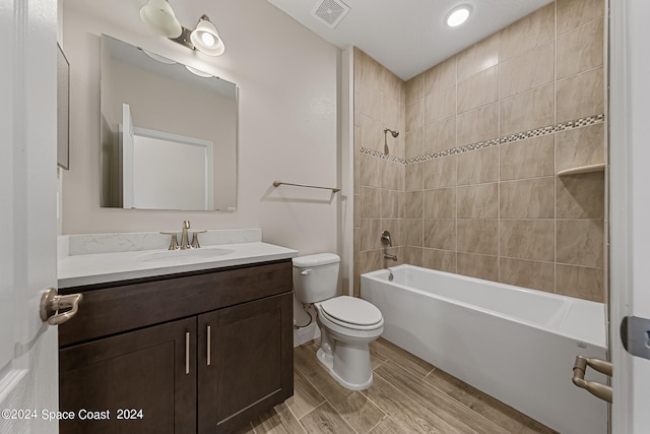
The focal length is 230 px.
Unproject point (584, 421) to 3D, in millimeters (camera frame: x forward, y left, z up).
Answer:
(1062, -1214, -955)

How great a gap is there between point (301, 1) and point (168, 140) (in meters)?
1.38

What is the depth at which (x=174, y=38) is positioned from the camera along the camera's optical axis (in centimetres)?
130

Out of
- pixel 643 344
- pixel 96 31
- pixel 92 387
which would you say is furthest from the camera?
pixel 96 31

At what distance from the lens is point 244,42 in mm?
1593

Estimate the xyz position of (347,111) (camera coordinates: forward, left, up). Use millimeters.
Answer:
(2074, -209, 965)

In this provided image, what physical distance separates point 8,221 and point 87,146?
44.5 inches

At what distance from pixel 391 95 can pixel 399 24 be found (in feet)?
2.19

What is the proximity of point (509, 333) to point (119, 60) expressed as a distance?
2609mm

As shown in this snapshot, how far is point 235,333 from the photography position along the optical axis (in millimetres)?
1040

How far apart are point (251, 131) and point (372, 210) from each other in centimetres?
130

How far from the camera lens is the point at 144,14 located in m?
1.17

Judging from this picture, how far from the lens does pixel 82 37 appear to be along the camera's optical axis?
111 cm

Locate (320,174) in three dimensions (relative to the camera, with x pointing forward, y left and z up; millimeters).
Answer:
(2012, 40, 378)

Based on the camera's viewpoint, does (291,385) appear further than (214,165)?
No

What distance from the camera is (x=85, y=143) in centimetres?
113

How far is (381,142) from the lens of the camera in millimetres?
2336

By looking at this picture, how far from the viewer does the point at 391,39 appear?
1.98 metres

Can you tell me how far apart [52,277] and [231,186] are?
1124 mm

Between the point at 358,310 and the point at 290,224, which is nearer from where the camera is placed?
the point at 358,310

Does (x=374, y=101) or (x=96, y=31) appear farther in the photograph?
(x=374, y=101)

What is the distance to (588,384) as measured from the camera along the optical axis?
43 cm

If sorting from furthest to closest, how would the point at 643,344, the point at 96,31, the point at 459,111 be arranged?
the point at 459,111 → the point at 96,31 → the point at 643,344
